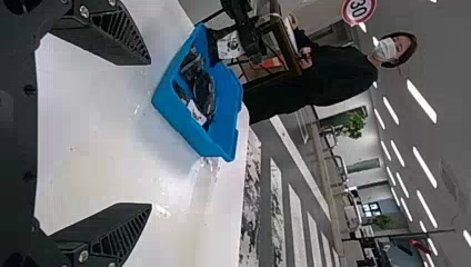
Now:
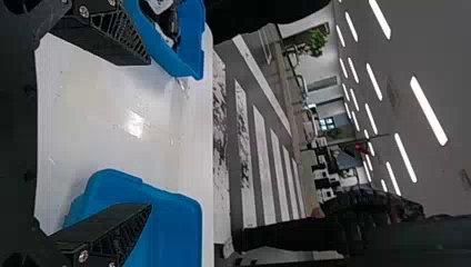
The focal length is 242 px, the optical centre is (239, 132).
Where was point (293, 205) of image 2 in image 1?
out of view
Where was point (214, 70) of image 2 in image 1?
[250, 148]
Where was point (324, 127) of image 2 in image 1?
[369, 213]
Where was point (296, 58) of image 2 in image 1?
[333, 139]
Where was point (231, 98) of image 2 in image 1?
[266, 176]
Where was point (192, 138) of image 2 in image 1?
[216, 229]
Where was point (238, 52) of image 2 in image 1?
[274, 131]
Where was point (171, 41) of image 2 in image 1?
[204, 118]
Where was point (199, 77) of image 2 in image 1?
[230, 158]
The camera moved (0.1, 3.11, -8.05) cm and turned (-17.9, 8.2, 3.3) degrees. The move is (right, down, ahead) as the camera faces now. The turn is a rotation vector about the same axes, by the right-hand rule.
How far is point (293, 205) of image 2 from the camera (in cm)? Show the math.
Same point in image 1: out of view, so can't triangulate
Depth by eye ≈ 508.0 cm
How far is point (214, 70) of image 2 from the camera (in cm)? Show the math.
Same point in image 1: (250, 148)
Lens distortion: small
With the camera's turn undone = (250, 148) rotated by (17.9, -8.2, -3.3) degrees = (214, 71)
Parallax in y = 71 − 70 = 1 px, too small to triangulate
Depth by eye ≈ 287.6 cm
